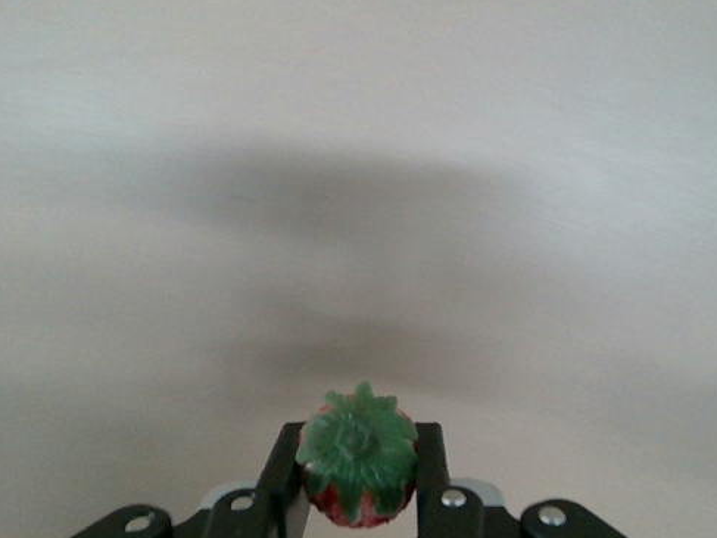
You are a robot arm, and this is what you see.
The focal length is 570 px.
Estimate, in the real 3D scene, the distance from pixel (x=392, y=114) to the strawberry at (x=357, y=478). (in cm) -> 16.9
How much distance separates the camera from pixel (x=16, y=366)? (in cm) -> 31.1
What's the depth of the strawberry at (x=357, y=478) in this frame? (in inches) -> 5.2
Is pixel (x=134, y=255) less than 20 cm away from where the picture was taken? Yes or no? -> No
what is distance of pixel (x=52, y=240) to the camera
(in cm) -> 29.6
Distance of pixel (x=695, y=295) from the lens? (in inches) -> 9.4
